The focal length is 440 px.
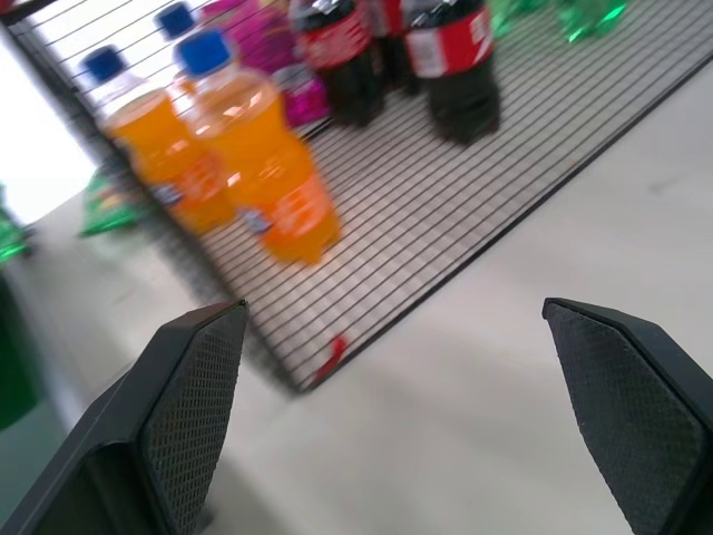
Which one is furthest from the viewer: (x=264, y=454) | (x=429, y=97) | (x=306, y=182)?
(x=429, y=97)

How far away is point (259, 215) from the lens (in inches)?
11.48

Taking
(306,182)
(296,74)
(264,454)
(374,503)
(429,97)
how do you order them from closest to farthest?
(374,503) → (264,454) → (306,182) → (429,97) → (296,74)

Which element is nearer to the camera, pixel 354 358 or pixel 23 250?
pixel 354 358

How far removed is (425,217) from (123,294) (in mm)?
265

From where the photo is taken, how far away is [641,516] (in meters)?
0.070

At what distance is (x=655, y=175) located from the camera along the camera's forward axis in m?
0.267

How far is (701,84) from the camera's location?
0.311 metres

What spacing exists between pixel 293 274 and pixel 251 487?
145mm

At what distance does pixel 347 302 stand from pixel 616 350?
21.1cm

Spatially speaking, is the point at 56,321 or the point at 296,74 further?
the point at 296,74

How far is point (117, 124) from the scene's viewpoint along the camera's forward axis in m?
0.327

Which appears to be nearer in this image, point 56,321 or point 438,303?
point 438,303

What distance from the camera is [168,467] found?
0.064 m

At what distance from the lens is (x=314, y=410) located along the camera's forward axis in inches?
9.24

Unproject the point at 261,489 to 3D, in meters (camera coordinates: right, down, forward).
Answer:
(-0.046, 0.108, 0.214)

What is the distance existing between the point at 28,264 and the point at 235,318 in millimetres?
506

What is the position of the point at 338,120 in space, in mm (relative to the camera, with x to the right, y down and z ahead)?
(-17, -151, 440)

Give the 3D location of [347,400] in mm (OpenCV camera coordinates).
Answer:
(-4, 69, 232)

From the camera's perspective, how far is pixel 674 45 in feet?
1.158

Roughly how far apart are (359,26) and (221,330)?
1.209ft

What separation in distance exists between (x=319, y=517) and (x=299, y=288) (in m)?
0.149

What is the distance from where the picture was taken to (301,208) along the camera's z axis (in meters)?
0.294
